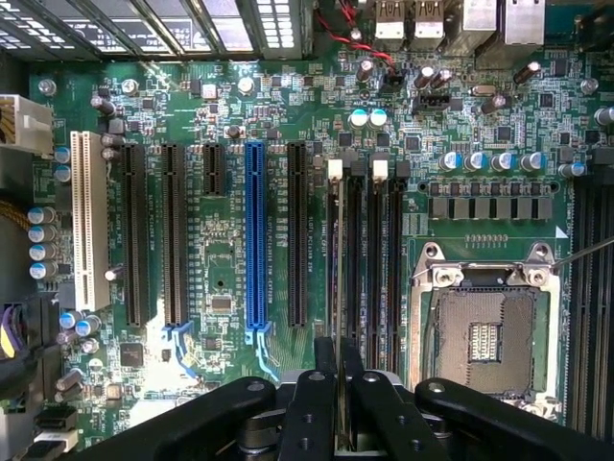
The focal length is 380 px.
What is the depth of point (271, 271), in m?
0.193
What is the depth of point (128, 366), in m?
0.196
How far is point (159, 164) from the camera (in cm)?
19.1
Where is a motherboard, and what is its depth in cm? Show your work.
Location: (252, 210)
Endpoints: (53, 254), (572, 228)
Size in pixels = √((572 - 53)² + (254 - 228)²) = 520 px
Actual size ≈ 26.5 cm
Distance = focal length · actual size / size in pixels = 380 · 26.5 / 520 = 19.4 cm
